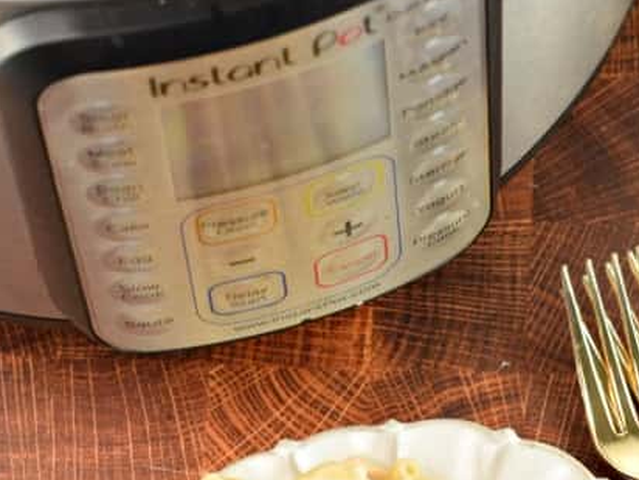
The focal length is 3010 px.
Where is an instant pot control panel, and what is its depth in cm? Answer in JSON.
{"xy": [259, 159], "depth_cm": 76.7}
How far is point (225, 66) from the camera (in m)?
0.730
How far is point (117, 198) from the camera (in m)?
0.768
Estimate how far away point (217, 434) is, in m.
0.884
